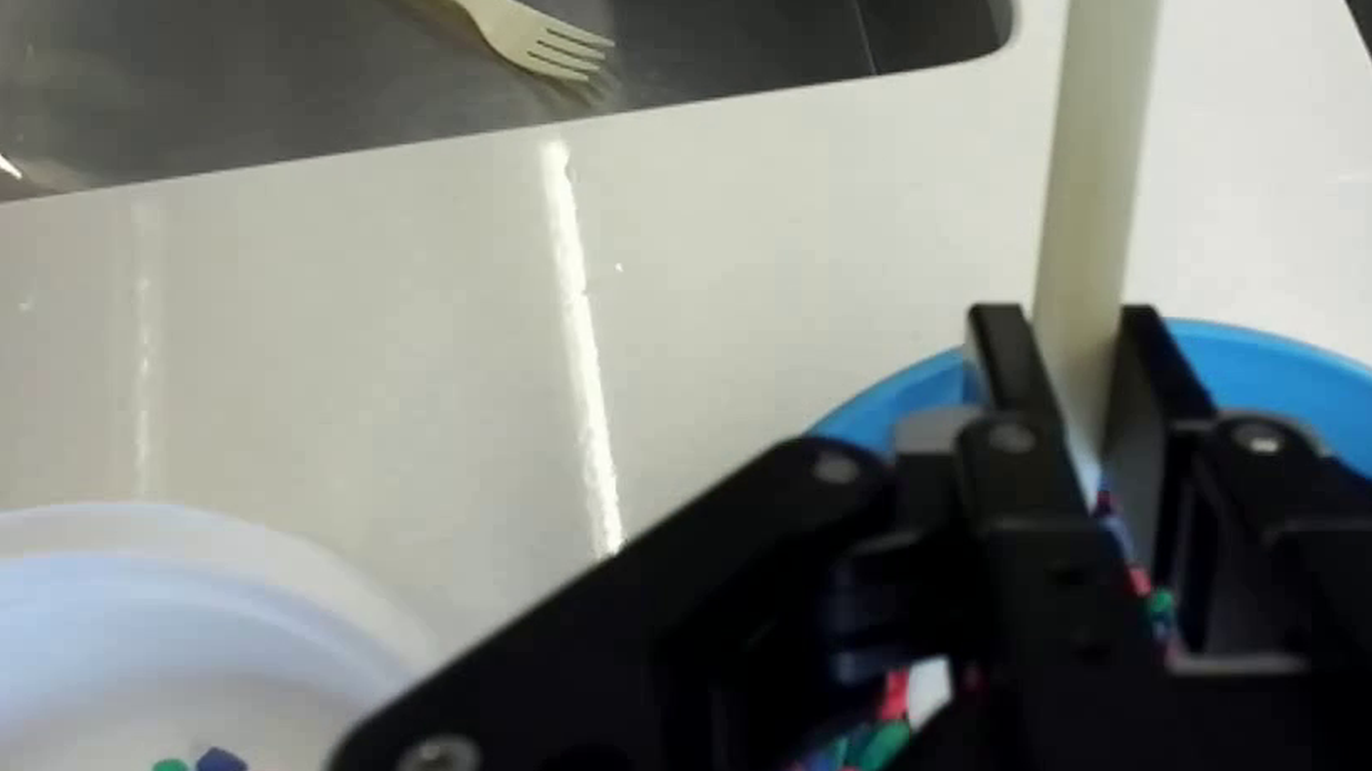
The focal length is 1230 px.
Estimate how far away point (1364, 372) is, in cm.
20.3
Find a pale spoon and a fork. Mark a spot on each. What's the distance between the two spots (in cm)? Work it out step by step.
Pale spoon: pixel (1106, 76), depth ≈ 14.9 cm
Fork: pixel (475, 10), depth ≈ 48.3 cm
Difference across the image ≈ 19.2 cm
Depth difference = 48.3 − 14.9 = 33.4 cm
Total distance = √(difference across the image² + depth difference²) = √(19.2² + 33.4²) = 38.5 cm
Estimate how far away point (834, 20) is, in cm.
50.1
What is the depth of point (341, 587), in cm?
19.0
